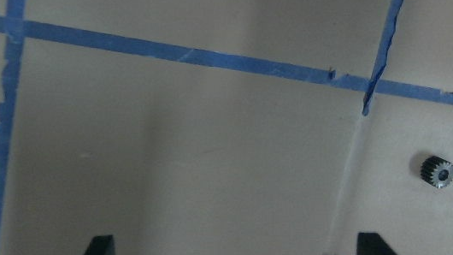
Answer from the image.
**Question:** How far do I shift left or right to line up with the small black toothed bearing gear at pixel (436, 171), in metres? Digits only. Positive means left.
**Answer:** -0.150

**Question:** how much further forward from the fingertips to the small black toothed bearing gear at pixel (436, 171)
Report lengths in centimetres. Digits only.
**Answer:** 11.4

